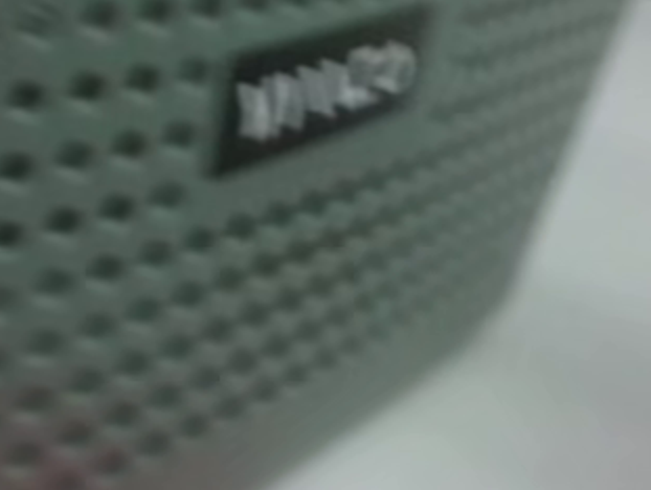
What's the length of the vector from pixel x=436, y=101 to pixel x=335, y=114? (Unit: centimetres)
About 3.8 cm.
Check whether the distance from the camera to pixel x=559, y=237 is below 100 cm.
Yes.
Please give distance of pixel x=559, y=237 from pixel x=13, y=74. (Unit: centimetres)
About 32.3 cm.
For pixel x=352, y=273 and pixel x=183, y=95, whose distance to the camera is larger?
Pixel x=352, y=273.
